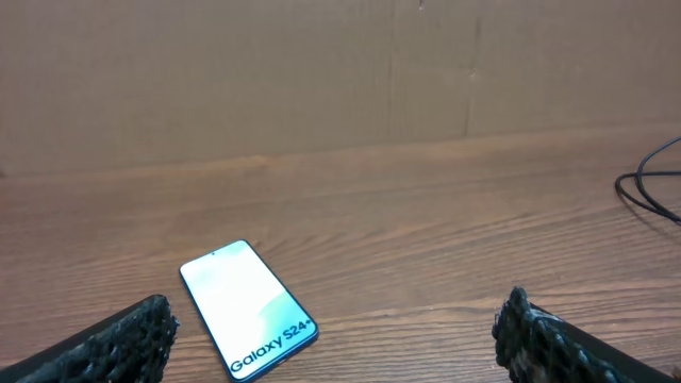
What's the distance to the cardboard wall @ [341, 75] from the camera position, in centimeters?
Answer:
56.3 cm.
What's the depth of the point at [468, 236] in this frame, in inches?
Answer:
15.2 in.
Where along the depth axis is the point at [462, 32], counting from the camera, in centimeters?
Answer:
55.6 cm.
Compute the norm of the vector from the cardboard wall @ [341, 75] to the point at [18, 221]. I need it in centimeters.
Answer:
50.1 cm.
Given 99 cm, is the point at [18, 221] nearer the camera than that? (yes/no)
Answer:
Yes.
